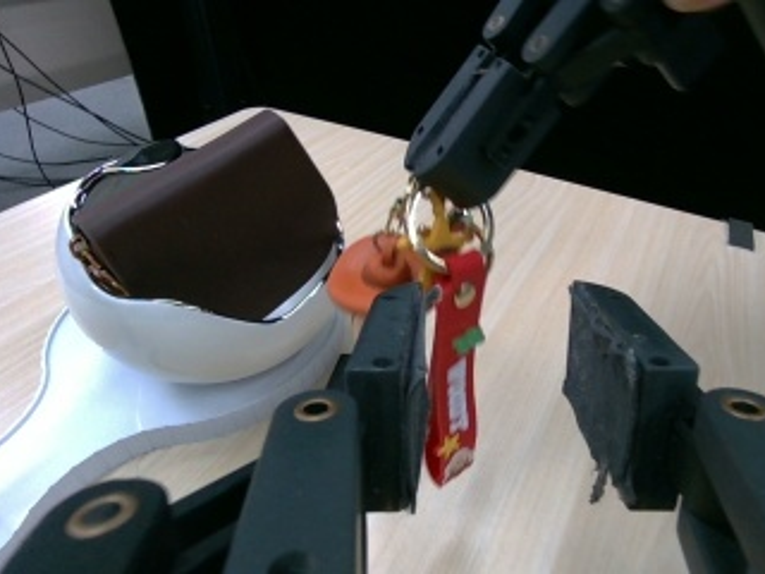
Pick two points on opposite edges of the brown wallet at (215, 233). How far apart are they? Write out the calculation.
Real size ~ 11.0 cm
Edges: (98, 282), (329, 188)
Apparent size = sqrt((329 - 98)**2 + (282 - 188)**2) = 249 px
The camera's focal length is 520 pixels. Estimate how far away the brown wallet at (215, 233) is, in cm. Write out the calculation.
Depth = focal length * real size / apparent size = 520 * 11.0 / 249 = 23.0 cm
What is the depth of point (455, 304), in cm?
15.6
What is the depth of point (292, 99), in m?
1.345
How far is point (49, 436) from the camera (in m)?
0.246
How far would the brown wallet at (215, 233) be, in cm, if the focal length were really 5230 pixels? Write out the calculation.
Depth = focal length * real size / apparent size = 5230 * 11.0 / 249 = 231.0 cm
